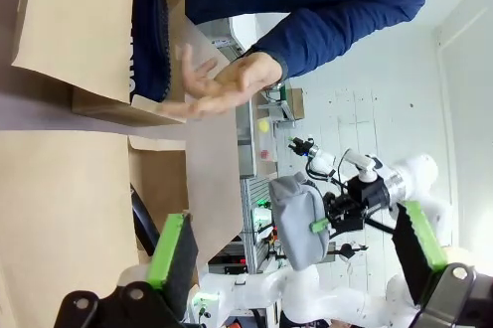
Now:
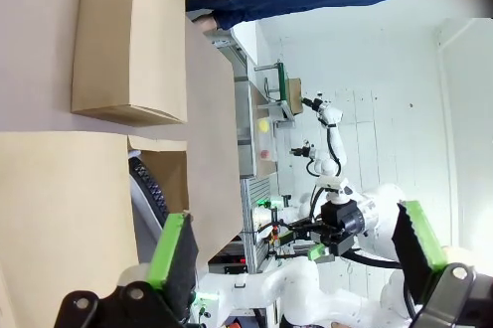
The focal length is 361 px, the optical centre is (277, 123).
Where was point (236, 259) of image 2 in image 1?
[236, 260]
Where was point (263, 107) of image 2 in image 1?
[263, 107]
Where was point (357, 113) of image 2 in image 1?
[357, 113]
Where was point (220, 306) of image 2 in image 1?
[220, 306]
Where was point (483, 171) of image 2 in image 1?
[483, 171]
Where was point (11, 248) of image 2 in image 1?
[11, 247]
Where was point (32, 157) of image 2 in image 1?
[32, 156]
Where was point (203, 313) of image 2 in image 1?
[203, 313]
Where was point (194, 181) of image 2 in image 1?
[194, 181]
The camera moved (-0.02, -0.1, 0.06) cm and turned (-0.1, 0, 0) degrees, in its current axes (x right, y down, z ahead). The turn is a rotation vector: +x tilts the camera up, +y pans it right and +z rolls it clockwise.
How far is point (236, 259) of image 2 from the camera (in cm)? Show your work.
Same point in image 1: (236, 260)
Lens distortion: too large to triangulate
Estimated depth ≈ 228.8 cm
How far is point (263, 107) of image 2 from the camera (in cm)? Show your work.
Same point in image 1: (263, 107)
Lens distortion: small
Corrected for the turn = (263, 107) rotated by (0.1, 0, 0) degrees = (263, 106)
Disparity in y = 106 − 107 = -1 px, too small to triangulate
Estimated depth ≈ 220.5 cm
